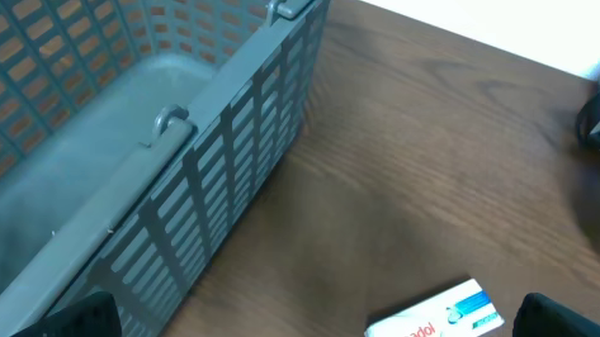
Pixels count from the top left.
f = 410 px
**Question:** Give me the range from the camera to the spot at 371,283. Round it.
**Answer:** Its depth is about 43 centimeters.

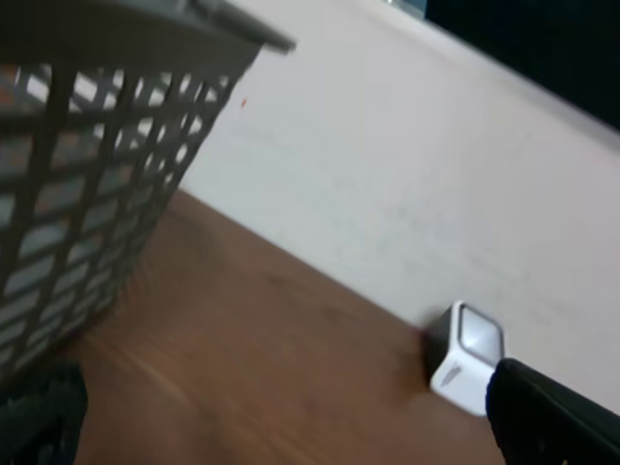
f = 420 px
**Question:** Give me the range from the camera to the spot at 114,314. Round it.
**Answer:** Its depth is about 38 centimeters.

